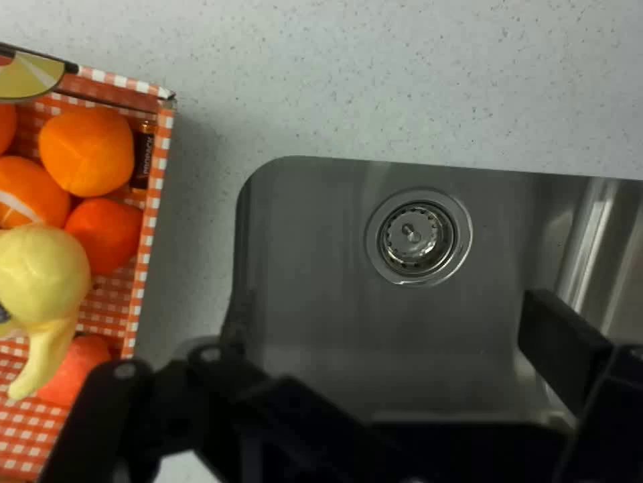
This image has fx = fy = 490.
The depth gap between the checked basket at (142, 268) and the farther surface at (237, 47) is 61 millimetres.
